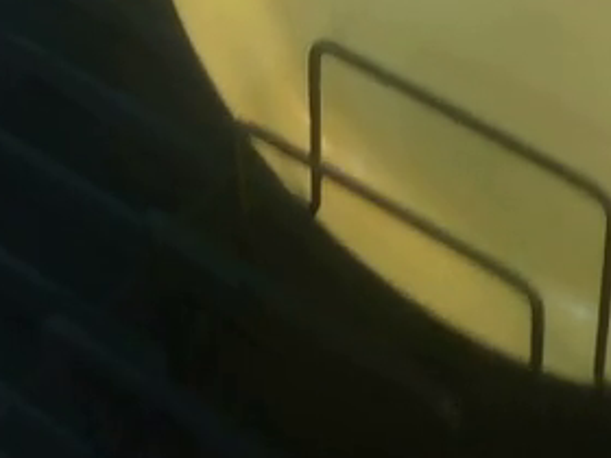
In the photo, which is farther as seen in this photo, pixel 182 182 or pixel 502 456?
pixel 182 182

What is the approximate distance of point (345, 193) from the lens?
36.7 cm

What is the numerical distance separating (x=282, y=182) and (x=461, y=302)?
0.060 meters

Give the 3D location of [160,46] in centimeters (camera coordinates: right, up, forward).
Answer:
(-4.7, 5.9, 44.2)

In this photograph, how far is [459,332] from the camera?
1.188ft

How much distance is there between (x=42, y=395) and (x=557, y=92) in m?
0.162

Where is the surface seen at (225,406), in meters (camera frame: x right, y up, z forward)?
(-0.021, -0.048, 0.357)

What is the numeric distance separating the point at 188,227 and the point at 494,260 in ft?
0.320

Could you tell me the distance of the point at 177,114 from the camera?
0.425 m

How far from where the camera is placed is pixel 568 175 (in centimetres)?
31.4

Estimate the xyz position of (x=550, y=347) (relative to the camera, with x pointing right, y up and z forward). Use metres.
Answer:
(0.065, -0.032, 0.345)

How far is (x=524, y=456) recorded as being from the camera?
1.108ft

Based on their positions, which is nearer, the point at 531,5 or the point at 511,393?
the point at 531,5

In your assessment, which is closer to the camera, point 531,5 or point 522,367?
point 531,5

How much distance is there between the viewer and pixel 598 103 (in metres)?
0.297

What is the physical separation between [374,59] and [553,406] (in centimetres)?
10.3

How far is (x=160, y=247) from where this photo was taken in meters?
0.391

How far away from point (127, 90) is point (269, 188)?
6.5 cm

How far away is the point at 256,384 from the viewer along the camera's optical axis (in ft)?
1.179

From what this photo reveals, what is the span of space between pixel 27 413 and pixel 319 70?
0.120 metres

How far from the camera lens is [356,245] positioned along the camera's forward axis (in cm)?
36.7
